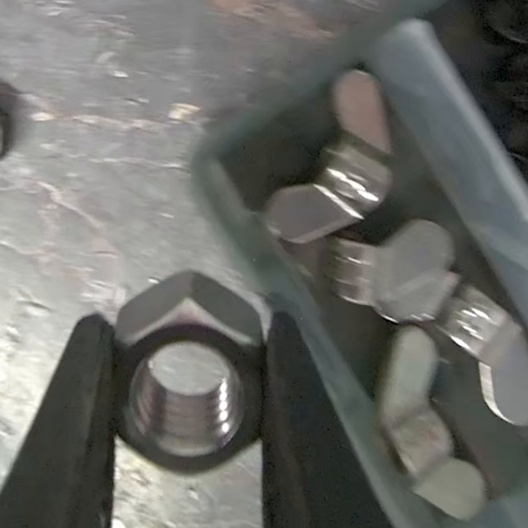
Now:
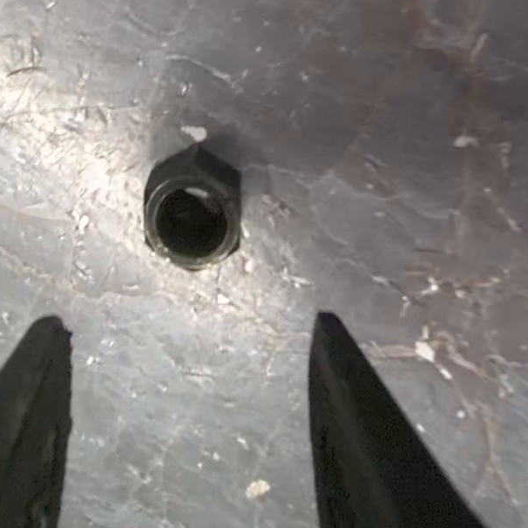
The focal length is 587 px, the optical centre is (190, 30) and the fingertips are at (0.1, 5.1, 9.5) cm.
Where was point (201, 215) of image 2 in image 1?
out of view
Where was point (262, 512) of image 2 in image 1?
out of view
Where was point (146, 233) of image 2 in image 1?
out of view
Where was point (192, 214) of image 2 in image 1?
out of view
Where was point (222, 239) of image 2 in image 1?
out of view
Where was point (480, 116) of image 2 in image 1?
[129, 343]
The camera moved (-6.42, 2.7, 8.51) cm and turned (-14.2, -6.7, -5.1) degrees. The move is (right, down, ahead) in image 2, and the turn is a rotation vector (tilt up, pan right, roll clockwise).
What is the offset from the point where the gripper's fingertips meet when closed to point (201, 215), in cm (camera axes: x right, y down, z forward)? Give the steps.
Match in image 1: out of view, so can't triangulate
Depth by eye: about 12.6 cm
Right of the camera: about 0.2 cm
Down from the camera: about 3.7 cm
Offset = (right, down, depth) - fingertips = (0.2, 3.7, 12.6) - (0.1, 5.1, 9.5) = (0.1, -1.4, 3.1) cm
If I closed now, would that point be between the fingertips? no
